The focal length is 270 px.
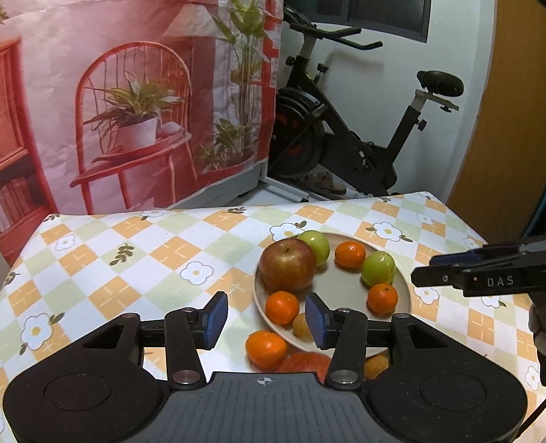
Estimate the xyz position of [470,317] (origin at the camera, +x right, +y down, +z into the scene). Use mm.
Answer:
(289, 134, 293)

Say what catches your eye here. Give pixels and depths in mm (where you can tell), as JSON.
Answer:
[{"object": "dark window", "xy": [384, 11]}, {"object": "black exercise bike", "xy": [346, 129]}, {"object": "pink printed backdrop", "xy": [134, 100], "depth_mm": 647}, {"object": "white wall", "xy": [384, 83], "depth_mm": 1190}, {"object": "wooden door", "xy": [513, 118]}]

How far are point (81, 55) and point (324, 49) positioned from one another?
127.0cm

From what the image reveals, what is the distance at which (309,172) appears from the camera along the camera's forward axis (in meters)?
1.515

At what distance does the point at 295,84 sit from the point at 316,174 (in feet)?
1.755

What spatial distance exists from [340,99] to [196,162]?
2.992 feet

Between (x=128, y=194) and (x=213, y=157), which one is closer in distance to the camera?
(x=128, y=194)

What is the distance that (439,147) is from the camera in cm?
118.5

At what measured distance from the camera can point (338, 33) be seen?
811 mm

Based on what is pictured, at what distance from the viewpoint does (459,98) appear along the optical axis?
3.260 feet

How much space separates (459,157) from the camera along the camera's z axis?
3.624 ft

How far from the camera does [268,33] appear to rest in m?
0.954

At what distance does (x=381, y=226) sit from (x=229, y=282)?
290 millimetres

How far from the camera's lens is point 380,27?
44.60 inches

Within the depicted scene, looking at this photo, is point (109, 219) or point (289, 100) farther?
point (289, 100)

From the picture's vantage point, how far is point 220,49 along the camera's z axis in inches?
32.12

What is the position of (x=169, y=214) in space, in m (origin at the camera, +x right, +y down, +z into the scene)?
(-0.180, -0.014, 0.444)
